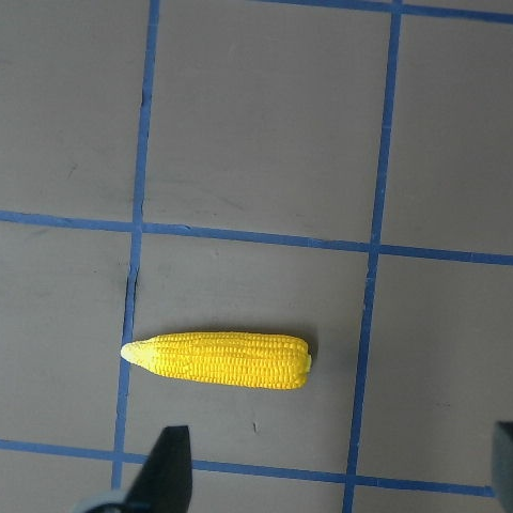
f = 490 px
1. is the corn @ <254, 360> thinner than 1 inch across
Nope.
